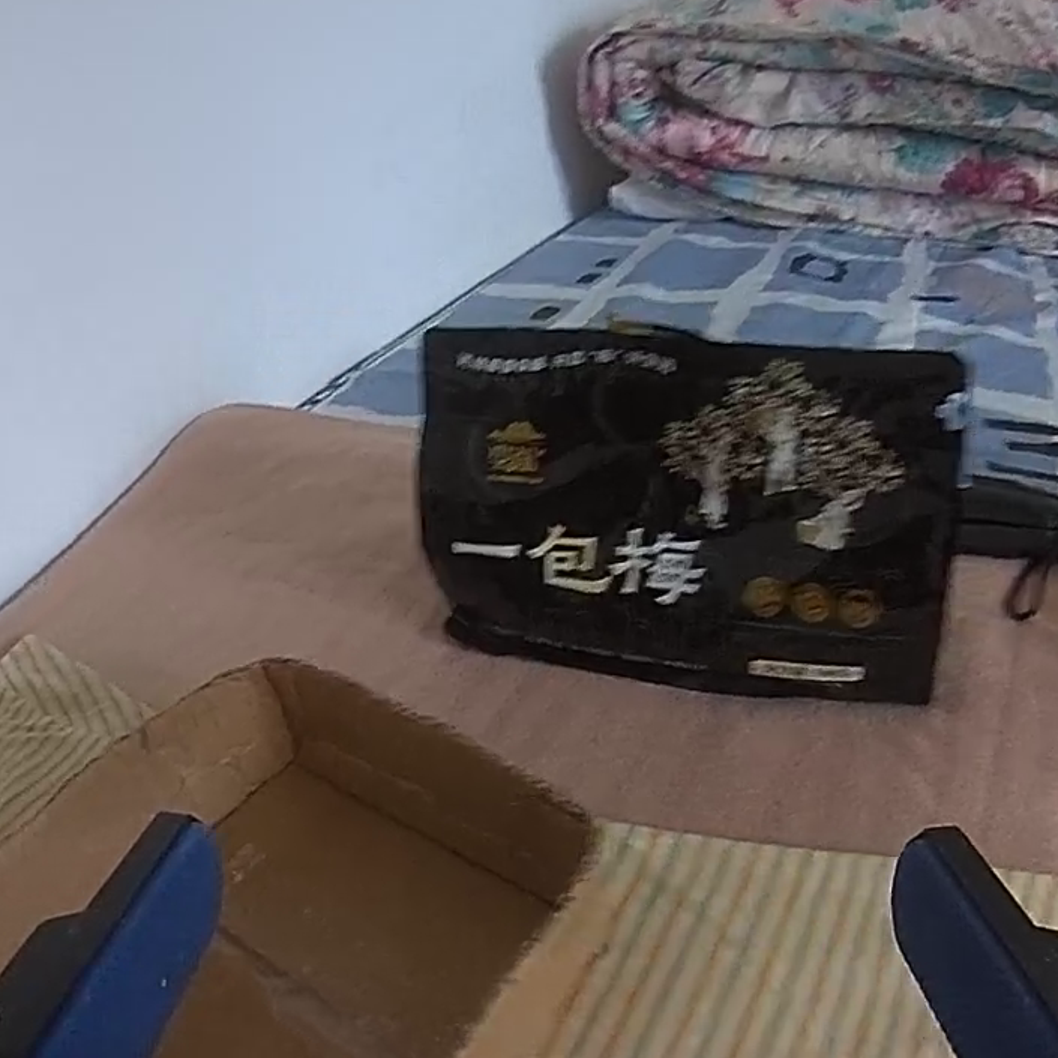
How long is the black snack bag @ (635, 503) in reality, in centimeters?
Roughly 22.9 cm.
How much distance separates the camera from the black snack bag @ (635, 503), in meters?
That's 0.393 m.
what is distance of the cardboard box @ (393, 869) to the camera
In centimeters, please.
Somewhere near 33.0 cm.
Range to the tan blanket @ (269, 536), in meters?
Approximately 0.542 m.
